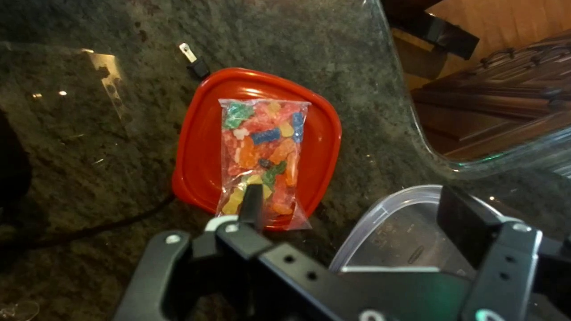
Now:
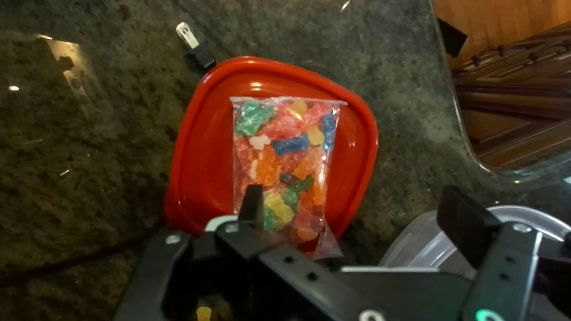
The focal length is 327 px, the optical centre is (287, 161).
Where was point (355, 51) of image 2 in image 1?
[321, 62]
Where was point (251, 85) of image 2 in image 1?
[236, 90]
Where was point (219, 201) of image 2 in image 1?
[213, 181]
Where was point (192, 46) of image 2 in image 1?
[191, 60]
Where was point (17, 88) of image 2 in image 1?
[65, 93]
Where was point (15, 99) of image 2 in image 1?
[64, 101]
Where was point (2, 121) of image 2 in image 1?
[55, 117]
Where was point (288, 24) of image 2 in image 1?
[267, 41]
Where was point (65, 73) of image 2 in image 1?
[102, 80]
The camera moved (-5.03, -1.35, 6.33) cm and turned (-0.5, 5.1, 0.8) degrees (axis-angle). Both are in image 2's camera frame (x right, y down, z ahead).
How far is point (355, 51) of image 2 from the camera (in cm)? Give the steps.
Match in image 1: (321, 62)
Lens distortion: small
Corrected for the turn = (321, 62) rotated by (0.5, -5.1, -0.8) degrees = (290, 59)
Disparity in x = 290 - 355 = -65 px
Pixels from centre = 290 - 287 = 3 px
Depth = (focal length * move right - pixels from centre * move ahead) / disparity = (327 * (-5.03) - 3 * 6.33) / (-65) = (-1644.81 - 18.99) / (-65) = -1663.8 / (-65) = 25.6 cm
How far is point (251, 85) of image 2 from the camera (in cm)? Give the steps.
Match in image 1: (236, 90)
Lens distortion: small
Corrected for the turn = (236, 90) rotated by (0.5, -5.1, -0.8) degrees = (205, 87)
Disparity in x = 205 - 251 = -46 px
Pixels from centre = 205 - 287 = -82 px
Depth = (focal length * move right - pixels from centre * move ahead) / disparity = (327 * (-5.03) - (-82) * 6.33) / (-46) = (-1644.81 - (-519.06)) / (-46) = -1125.75 / (-46) = 24.5 cm
